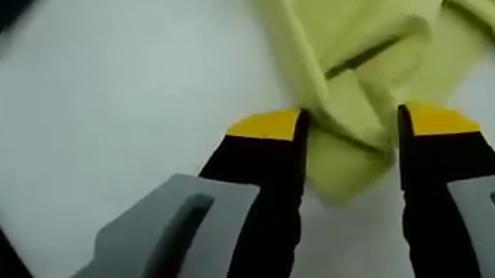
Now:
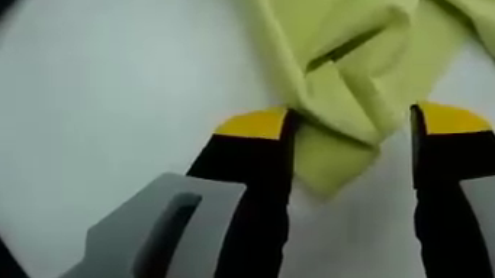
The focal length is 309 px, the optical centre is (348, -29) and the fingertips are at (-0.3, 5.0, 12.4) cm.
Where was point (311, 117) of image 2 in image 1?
[329, 124]
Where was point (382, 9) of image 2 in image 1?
[402, 17]
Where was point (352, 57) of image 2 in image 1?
[371, 65]
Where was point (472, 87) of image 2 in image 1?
[489, 96]
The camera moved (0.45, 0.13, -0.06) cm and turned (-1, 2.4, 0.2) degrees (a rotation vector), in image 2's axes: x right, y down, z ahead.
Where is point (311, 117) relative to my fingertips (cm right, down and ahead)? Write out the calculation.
Match in image 1: (329, 124)
Lens distortion: too large to triangulate
Depth by eye ≈ 12.2 cm
Right of the camera ≈ -1.6 cm
Down from the camera ≈ 6.3 cm
From the fingertips = (right, down, depth) - fingertips = (-1.6, 6.3, 12.2) - (-0.3, 5.0, 12.4) = (-1.3, 1.3, -0.2) cm
If I closed now, would that point be between the fingertips? maybe
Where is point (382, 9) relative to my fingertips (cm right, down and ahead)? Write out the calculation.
Match in image 1: (402, 17)
Lens distortion: small
Without the rotation = (402, 17) rotated by (1, -2.4, -0.2) degrees = (389, 11)
Parallax in x = 389 - 382 = 7 px, too small to triangulate
Depth by eye ≈ 14.6 cm
Right of the camera = (x - centre x) · depth / focal length = (382 - 348) · 14.6 / 309 = 1.6 cm
Down from the camera = (y - centre y) · depth / focal length = (9 - (-29)) · 14.6 / 309 = 1.8 cm
From the fingertips = (right, down, depth) - fingertips = (1.6, 1.8, 14.6) - (-0.3, 5.0, 12.4) = (1.9, -3.2, 2.2) cm
If I closed now, would that point be between the fingertips? no
